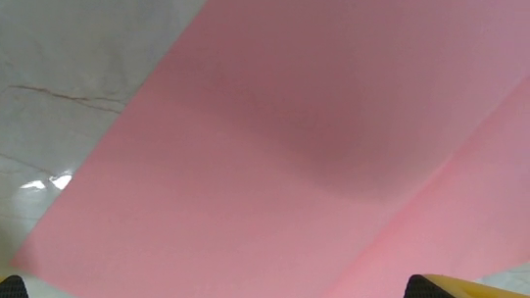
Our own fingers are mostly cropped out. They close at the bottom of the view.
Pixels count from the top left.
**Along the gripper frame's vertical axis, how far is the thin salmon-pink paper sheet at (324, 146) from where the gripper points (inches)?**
1.0 in up

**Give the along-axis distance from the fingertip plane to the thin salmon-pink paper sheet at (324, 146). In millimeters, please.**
31 mm

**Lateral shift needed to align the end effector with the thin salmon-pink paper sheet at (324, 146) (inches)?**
1.3 in to the right

